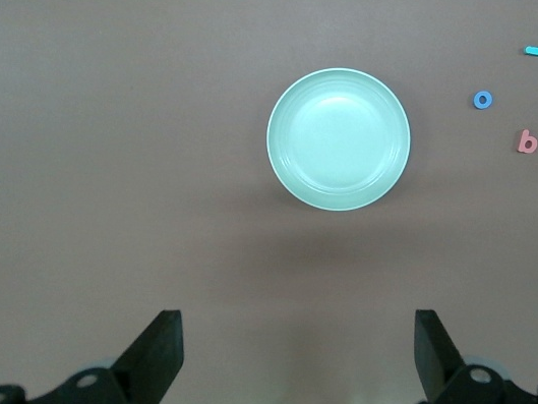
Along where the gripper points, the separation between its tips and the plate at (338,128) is 40.6 cm.
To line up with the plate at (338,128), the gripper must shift right.
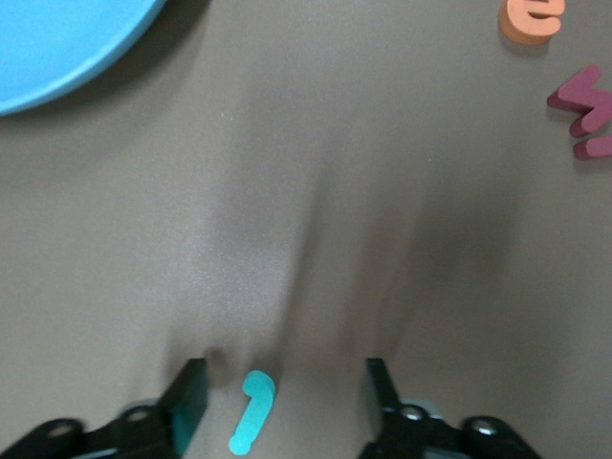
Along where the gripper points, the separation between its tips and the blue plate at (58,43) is 1.4 cm.
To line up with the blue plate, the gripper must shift left.
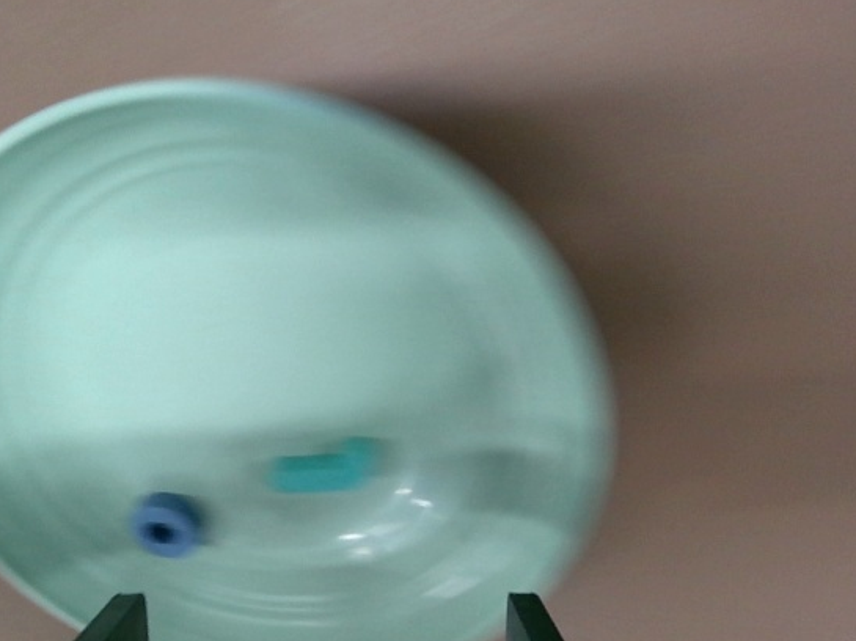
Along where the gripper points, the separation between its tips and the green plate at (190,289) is 1.7 cm.
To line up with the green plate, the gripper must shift left.
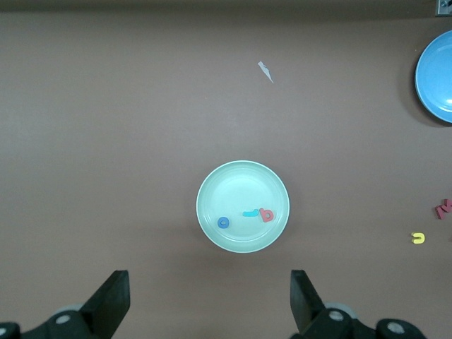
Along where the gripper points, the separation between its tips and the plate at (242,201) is 43.4 cm.
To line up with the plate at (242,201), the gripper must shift right.
